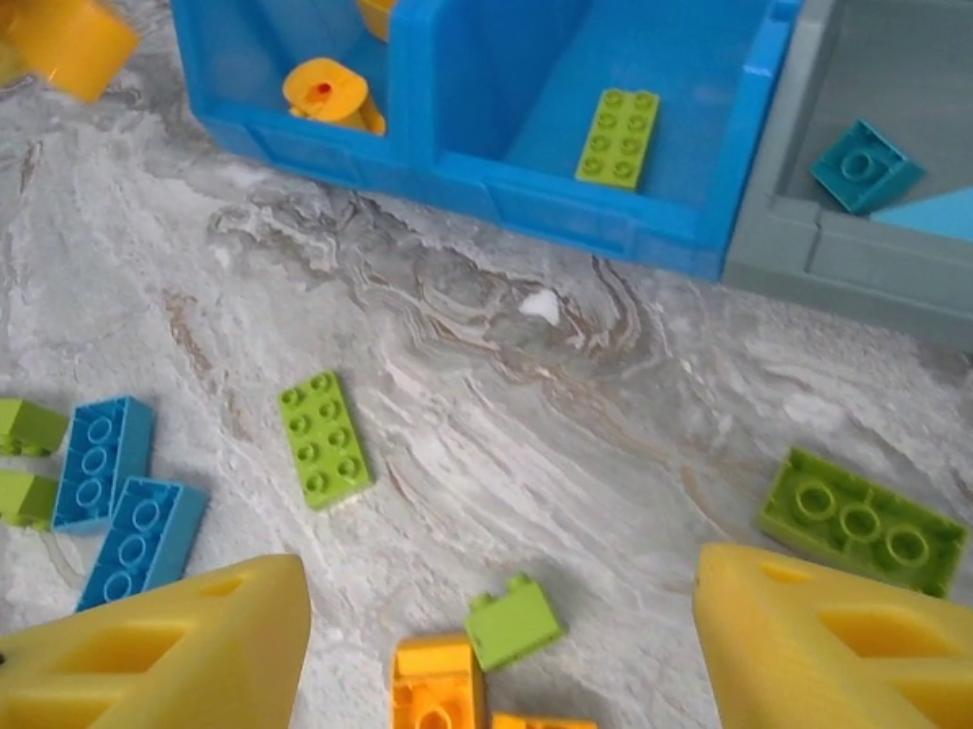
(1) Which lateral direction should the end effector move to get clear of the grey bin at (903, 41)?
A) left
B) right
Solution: A
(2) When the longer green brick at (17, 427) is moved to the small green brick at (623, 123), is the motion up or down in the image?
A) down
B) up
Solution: B
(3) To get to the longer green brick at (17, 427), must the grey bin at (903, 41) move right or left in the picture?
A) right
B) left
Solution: B
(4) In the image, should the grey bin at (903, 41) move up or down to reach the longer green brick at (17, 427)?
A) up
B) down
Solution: B
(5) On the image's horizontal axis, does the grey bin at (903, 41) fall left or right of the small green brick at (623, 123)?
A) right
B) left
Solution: A
